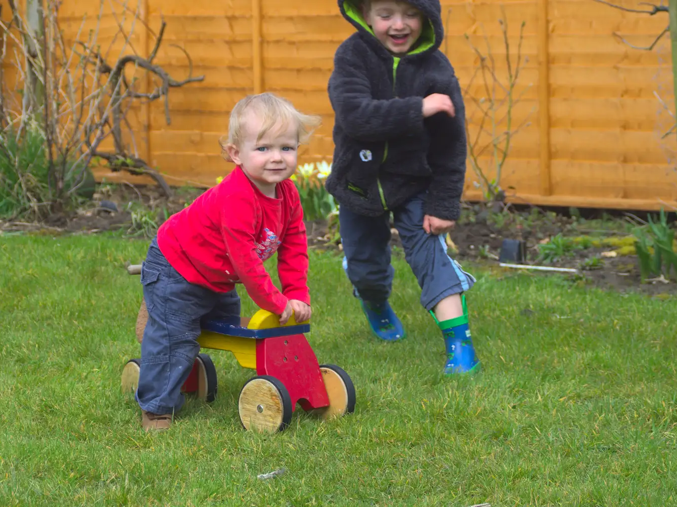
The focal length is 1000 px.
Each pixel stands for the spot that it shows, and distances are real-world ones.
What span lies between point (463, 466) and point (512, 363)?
3.91 ft

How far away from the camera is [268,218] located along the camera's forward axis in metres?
3.55

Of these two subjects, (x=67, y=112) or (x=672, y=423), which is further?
(x=67, y=112)

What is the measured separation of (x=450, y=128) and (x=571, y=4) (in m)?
3.58

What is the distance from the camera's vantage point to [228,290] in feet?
12.3

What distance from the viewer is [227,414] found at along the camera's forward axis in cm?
374

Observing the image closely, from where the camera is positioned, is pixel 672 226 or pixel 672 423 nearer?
pixel 672 423

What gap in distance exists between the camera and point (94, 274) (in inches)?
229

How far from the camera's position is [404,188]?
14.1ft

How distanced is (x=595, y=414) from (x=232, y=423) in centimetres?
133

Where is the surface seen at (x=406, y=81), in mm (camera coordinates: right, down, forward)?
(289, -738, 4271)

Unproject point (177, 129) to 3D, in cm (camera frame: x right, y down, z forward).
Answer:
(-146, -112, 900)

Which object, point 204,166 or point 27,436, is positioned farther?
point 204,166

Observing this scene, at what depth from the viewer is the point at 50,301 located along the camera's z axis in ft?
17.1

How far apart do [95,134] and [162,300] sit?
5.90m

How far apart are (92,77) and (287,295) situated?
6.16 m

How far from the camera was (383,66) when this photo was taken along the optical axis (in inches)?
169

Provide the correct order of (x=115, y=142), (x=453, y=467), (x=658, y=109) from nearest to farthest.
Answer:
(x=453, y=467)
(x=658, y=109)
(x=115, y=142)

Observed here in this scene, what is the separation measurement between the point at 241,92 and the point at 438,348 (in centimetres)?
467

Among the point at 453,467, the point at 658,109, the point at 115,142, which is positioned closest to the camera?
the point at 453,467

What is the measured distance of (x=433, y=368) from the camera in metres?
4.27

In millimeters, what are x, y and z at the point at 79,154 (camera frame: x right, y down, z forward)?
(-2178, -831, 8369)

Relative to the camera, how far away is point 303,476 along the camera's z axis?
3109 mm
